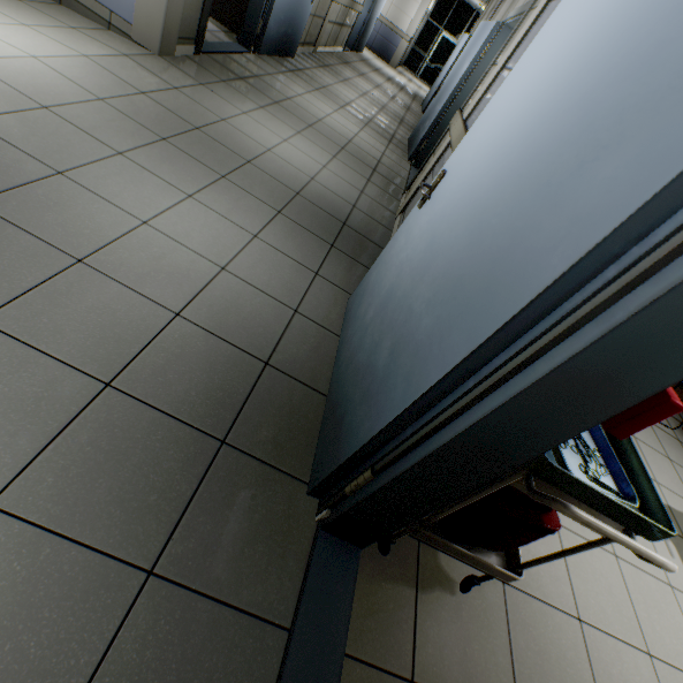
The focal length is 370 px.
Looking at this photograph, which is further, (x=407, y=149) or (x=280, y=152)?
(x=407, y=149)

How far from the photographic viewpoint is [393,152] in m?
6.13

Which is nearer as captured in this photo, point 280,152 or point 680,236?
point 680,236

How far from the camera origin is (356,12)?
9.77 meters

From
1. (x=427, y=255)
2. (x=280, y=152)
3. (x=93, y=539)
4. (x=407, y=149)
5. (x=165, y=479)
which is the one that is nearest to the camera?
(x=93, y=539)

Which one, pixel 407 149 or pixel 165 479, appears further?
pixel 407 149

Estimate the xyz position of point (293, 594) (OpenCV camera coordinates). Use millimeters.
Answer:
(-171, 901, 1314)

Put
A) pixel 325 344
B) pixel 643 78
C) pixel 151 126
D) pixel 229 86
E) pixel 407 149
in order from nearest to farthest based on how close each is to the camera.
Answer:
1. pixel 643 78
2. pixel 325 344
3. pixel 151 126
4. pixel 229 86
5. pixel 407 149

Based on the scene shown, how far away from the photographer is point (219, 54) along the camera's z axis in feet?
15.9

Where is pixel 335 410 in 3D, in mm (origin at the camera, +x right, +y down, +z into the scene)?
(-25, 318, 1700)

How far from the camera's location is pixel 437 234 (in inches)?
61.4

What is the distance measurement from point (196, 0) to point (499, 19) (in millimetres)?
4775

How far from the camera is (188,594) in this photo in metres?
1.17

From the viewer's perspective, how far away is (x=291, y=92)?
5.39 meters

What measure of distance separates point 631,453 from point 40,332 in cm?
228

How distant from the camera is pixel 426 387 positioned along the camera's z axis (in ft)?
3.44

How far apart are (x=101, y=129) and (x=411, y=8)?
1658 cm

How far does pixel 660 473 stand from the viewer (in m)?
3.40

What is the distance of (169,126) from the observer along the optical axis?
300cm

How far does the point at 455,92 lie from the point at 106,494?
254 inches

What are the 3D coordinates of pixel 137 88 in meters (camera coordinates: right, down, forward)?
(-1.73, -2.15, 3.14)

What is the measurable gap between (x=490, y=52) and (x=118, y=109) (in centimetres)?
487

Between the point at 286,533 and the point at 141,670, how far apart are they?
21.9 inches
